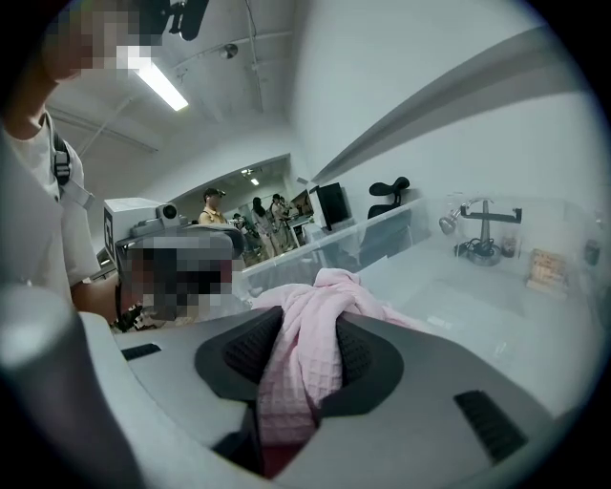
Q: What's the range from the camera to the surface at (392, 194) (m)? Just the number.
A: 1.009
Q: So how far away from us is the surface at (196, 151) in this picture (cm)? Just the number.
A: 221.9
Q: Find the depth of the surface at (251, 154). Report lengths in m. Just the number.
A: 2.446
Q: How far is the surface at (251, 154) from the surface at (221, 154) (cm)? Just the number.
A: 59.3
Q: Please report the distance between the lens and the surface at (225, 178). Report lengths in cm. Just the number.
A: 262.6
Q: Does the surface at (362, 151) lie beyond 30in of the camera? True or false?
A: true
